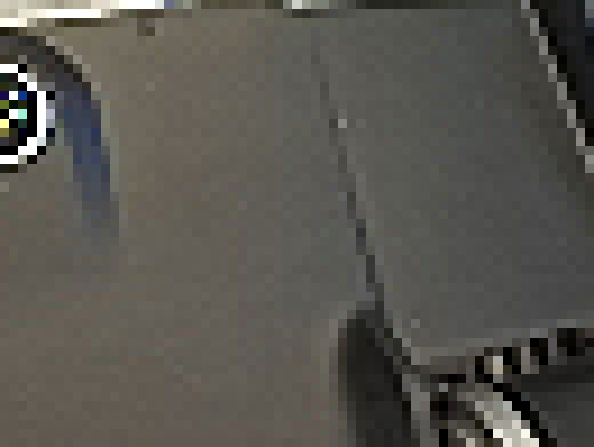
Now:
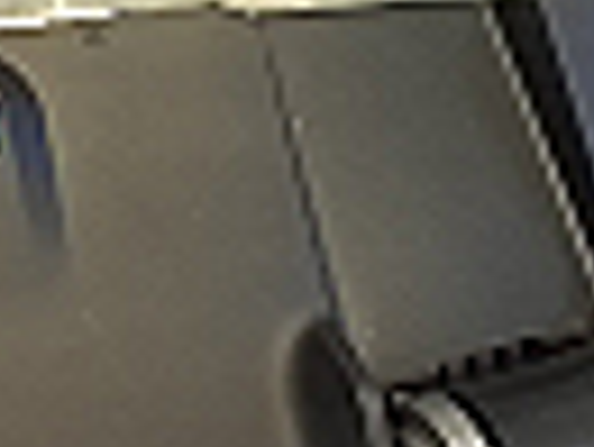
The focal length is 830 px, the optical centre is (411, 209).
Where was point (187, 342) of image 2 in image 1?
[236, 329]
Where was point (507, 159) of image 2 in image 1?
[546, 154]
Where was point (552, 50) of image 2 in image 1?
[590, 41]
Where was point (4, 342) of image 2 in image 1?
[59, 326]
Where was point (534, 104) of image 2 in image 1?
[570, 93]
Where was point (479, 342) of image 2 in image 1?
[521, 333]
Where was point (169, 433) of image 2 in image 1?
[218, 418]
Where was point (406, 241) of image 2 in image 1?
[447, 234]
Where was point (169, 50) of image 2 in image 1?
[218, 42]
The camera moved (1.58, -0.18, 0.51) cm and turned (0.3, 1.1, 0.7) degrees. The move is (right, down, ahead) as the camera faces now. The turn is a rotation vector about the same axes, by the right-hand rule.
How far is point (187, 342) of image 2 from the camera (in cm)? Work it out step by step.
Same point in image 1: (236, 329)
Lens distortion: small
Without the rotation = (236, 329) rotated by (-0.3, -1.1, -0.7) degrees = (221, 336)
Parallax in x = 221 − 187 = 34 px
Pixels from centre = 221 − 411 = -190 px
Depth = (focal length × move right − pixels from centre × move ahead) / parallax = (830 × 1.58 − (-190) × 0.51) / 34 = (1311.4 − (-96.9)) / 34 = 1408.3 / 34 = 41.4 cm
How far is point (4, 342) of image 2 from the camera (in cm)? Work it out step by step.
Same point in image 1: (59, 326)
Lens distortion: small
Without the rotation = (59, 326) rotated by (-0.3, -1.1, -0.7) degrees = (41, 336)
Parallax in x = 41 − 4 = 37 px
Pixels from centre = 41 − 411 = -370 px
Depth = (focal length × move right − pixels from centre × move ahead) / parallax = (830 × 1.58 − (-370) × 0.51) / 37 = (1311.4 − (-188.7)) / 37 = 1500.1 / 37 = 40.5 cm
